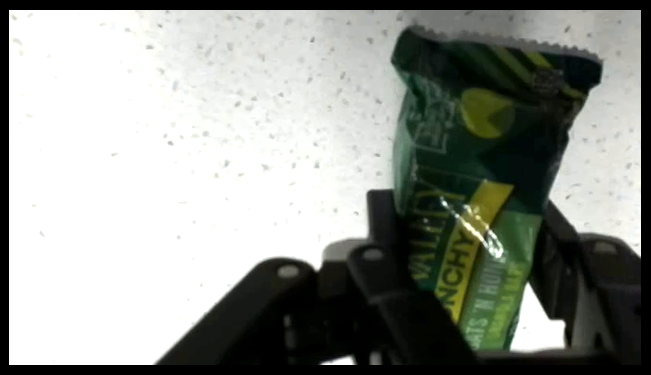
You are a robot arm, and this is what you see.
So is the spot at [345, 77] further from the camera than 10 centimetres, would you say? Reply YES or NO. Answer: YES
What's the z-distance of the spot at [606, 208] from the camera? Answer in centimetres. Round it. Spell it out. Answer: twenty-seven centimetres
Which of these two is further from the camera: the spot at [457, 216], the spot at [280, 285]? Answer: the spot at [457, 216]
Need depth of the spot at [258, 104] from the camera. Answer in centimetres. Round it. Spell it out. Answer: twenty-three centimetres
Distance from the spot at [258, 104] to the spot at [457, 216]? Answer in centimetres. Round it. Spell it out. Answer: twelve centimetres
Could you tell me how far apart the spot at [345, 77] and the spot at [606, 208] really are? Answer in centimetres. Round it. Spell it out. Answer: fifteen centimetres
